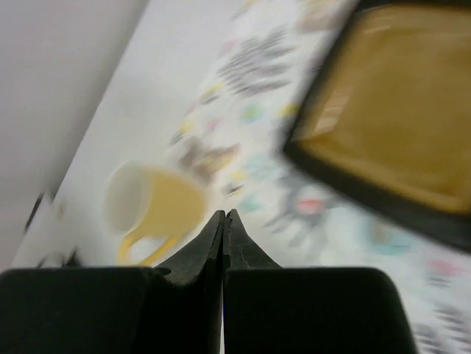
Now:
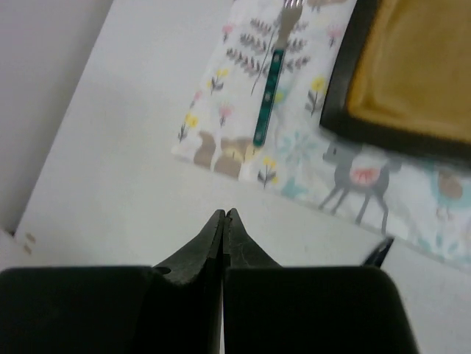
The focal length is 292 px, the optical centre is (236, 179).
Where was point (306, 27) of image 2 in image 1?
[291, 51]
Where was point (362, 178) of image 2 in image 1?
[305, 207]
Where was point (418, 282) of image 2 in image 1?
hidden
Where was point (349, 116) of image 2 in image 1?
[304, 148]
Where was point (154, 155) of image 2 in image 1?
[155, 152]
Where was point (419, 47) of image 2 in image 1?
[382, 88]
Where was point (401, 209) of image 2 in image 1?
[333, 243]
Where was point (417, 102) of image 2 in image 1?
[369, 143]
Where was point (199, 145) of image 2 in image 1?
[188, 150]
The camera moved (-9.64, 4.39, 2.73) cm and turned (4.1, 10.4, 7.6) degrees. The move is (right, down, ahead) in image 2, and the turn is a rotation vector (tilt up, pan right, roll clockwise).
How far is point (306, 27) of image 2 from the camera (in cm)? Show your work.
Match in image 1: (291, 51)
Lens distortion: small
Without the rotation = (291, 51) rotated by (-4.1, -10.4, -7.6) degrees = (221, 74)
Parallax in x = 221 - 306 = -85 px
Pixels from centre = 221 - 236 = -15 px
Depth = (focal length * move right - pixels from centre * move ahead) / parallax = (292 * (-9.64) - (-15) * 2.73) / (-85) = (-2814.88 - (-40.95)) / (-85) = -2773.93 / (-85) = 32.6 cm
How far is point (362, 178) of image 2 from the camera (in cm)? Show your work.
Match in image 1: (305, 207)
Lens distortion: small
Without the rotation = (305, 207) rotated by (-4.1, -10.4, -7.6) degrees = (256, 221)
Parallax in x = 256 - 362 = -106 px
Pixels from centre = 256 - 236 = 20 px
Depth = (focal length * move right - pixels from centre * move ahead) / parallax = (292 * (-9.64) - 20 * 2.73) / (-106) = (-2814.88 - 54.6) / (-106) = -2869.48 / (-106) = 27.1 cm
